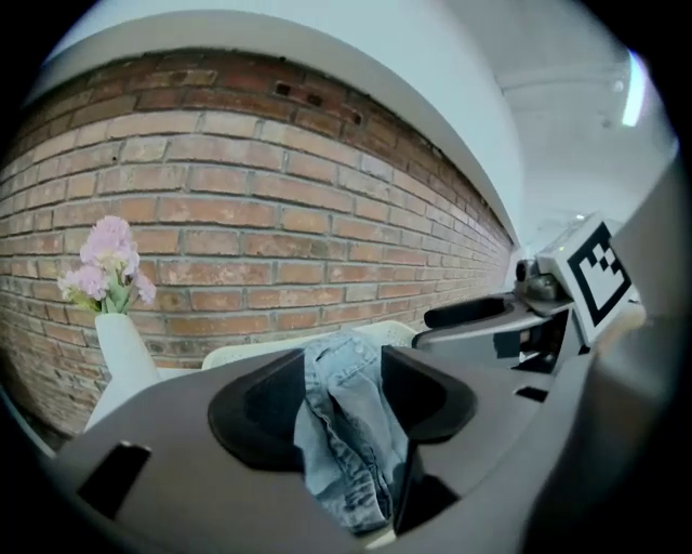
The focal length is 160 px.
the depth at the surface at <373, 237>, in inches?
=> From where the picture was taken, the surface at <373, 237> is about 17.1 inches away.
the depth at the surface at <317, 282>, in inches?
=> From where the picture was taken, the surface at <317, 282> is about 15.2 inches away.
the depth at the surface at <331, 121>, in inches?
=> From where the picture was taken, the surface at <331, 121> is about 11.6 inches away.
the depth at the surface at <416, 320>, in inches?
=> From where the picture was taken, the surface at <416, 320> is about 25.8 inches away.
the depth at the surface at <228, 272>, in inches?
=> From where the picture was taken, the surface at <228, 272> is about 11.1 inches away.
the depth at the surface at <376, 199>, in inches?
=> From where the picture was taken, the surface at <376, 199> is about 16.1 inches away.
